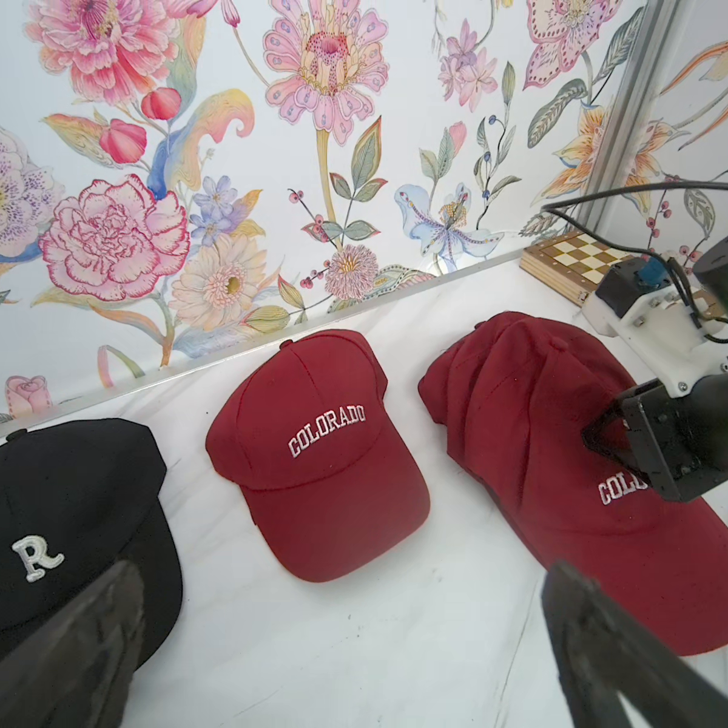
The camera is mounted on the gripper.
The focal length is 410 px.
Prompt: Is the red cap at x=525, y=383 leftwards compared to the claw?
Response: No.

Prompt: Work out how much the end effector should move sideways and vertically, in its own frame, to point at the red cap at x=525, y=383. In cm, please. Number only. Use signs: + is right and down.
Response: 16.3, 9.8

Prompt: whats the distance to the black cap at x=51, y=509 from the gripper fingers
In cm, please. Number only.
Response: 32.0

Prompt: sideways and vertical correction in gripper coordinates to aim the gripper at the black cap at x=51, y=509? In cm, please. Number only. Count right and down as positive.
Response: -22.5, 15.4

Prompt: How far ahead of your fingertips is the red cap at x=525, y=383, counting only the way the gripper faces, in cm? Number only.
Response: 25.3

